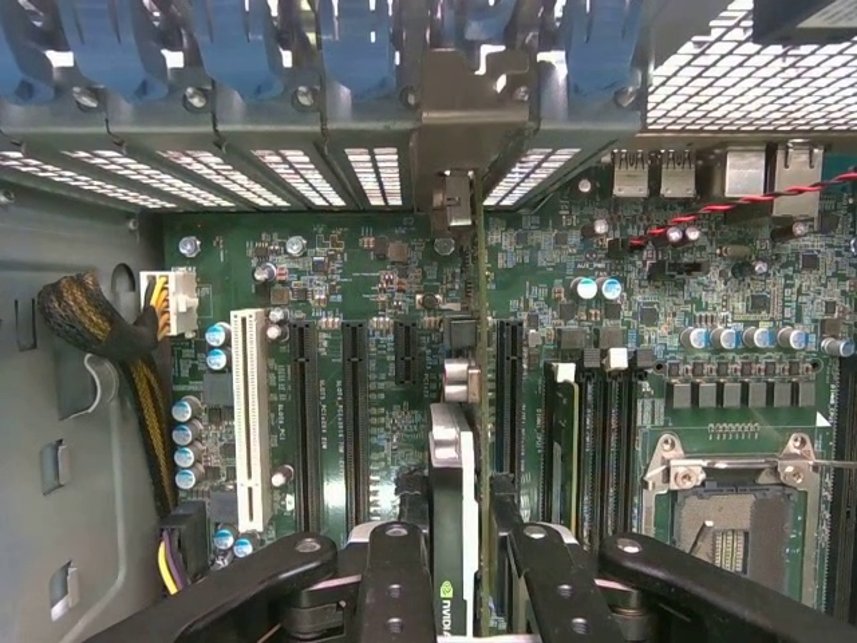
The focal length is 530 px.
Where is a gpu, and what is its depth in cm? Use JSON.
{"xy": [453, 441], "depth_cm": 14.2}
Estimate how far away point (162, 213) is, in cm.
20.4
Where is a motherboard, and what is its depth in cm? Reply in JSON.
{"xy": [362, 269], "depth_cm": 21.0}
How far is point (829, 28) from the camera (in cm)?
7.9
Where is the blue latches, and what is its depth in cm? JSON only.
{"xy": [241, 39], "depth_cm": 8.4}
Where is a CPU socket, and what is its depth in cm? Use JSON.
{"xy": [729, 516], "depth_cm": 21.9}
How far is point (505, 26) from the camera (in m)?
0.09
